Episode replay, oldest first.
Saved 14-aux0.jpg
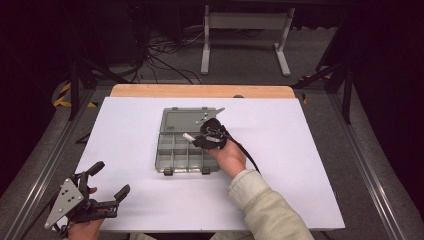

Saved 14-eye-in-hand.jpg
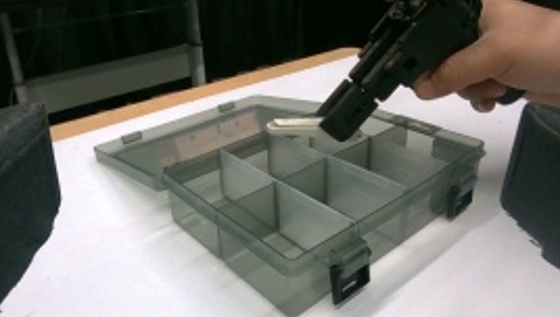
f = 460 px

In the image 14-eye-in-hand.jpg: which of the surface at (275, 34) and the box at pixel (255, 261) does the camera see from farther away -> the surface at (275, 34)
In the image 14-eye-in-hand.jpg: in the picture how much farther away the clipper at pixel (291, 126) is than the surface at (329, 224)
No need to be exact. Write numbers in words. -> seven centimetres
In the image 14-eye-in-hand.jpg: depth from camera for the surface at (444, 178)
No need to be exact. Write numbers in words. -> thirty centimetres
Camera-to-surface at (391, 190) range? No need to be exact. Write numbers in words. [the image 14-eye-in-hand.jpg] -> twenty-nine centimetres
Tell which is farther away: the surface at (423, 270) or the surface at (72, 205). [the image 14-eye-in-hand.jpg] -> the surface at (72, 205)
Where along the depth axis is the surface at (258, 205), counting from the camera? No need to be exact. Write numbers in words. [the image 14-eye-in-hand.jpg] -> twenty-nine centimetres
